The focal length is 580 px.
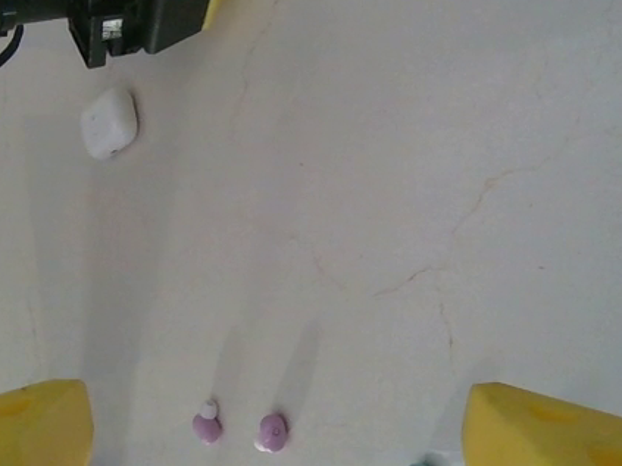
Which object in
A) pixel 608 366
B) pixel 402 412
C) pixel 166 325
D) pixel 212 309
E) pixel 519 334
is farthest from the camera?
pixel 166 325

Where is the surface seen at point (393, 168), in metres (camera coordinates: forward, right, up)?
(0.288, 0.040, 0.032)

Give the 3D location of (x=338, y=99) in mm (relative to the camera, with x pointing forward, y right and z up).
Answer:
(305, 15, 71)

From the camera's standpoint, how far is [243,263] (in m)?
0.364

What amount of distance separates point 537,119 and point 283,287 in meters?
0.169

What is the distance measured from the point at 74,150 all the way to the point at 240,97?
0.216 m

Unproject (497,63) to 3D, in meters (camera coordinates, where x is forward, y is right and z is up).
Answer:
(0.250, 0.080, 0.073)

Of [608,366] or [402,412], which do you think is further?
[402,412]

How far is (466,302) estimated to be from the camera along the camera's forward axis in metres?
0.270

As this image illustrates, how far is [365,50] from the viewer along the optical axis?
29.1cm

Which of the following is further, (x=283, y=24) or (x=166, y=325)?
(x=166, y=325)

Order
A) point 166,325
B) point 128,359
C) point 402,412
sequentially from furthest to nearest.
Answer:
point 128,359 → point 166,325 → point 402,412

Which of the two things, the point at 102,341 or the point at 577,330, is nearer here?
the point at 577,330

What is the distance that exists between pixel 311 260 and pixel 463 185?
0.100 m

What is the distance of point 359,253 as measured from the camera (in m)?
0.306

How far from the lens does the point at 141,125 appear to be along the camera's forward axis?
0.422 m

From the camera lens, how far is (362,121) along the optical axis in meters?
0.296

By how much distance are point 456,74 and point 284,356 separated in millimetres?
188

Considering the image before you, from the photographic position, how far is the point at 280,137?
1.095 feet

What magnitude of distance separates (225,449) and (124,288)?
15.1cm

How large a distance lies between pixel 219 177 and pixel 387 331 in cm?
14.8

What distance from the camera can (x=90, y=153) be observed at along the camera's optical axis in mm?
441

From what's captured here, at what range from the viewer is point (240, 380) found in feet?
1.228
